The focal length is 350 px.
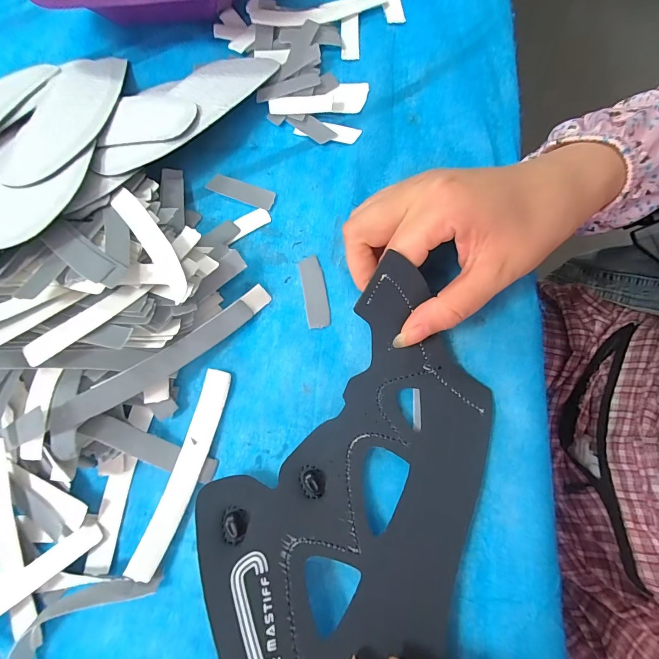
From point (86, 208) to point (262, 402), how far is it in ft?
0.501

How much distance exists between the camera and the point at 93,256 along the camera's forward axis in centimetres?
18.4

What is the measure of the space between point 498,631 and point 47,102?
0.406 metres

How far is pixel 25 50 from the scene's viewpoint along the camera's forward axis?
0.879ft

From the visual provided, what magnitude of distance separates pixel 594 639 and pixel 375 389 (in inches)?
12.79

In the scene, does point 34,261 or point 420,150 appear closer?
point 34,261

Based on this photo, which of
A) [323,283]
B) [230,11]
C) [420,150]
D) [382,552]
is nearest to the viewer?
[382,552]

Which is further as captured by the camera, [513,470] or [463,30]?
[463,30]

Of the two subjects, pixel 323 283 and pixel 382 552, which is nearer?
pixel 382 552

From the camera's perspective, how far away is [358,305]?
0.598 ft

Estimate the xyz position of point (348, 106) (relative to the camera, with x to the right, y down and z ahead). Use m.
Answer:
(0.014, -0.159, 0.248)

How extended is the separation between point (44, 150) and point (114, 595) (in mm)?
249

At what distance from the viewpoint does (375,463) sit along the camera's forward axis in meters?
0.187

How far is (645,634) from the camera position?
29.2 centimetres

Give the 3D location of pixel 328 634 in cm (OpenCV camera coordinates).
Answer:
(-0.1, 13.4, 15.3)

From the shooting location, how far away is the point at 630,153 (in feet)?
0.597

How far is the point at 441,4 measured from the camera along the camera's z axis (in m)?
0.267

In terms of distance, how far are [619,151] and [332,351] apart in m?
0.186

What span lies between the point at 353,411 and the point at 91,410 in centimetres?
13.2

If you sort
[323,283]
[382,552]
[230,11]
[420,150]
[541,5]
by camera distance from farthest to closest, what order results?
[541,5] > [230,11] > [420,150] > [323,283] > [382,552]

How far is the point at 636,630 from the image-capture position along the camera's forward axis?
0.966 ft

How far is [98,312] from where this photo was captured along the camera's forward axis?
183 millimetres

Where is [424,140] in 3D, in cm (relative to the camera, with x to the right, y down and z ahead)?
(6.5, -13.0, 24.0)
